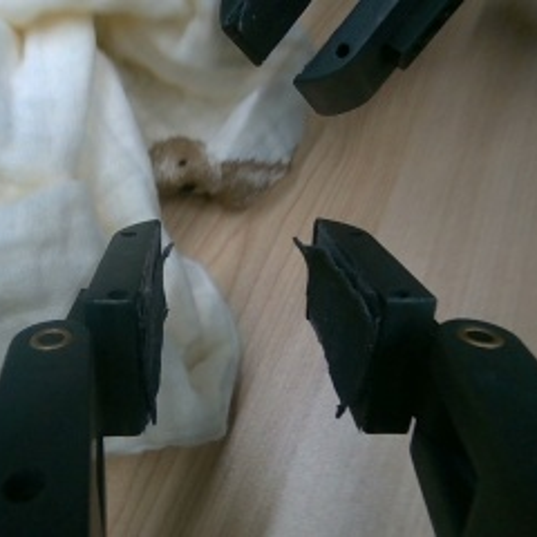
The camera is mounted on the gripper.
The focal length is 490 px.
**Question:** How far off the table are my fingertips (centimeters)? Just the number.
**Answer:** 2.9

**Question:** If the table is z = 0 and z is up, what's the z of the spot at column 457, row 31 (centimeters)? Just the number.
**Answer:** 0.0

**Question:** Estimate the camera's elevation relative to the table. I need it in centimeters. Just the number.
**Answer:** 12.8

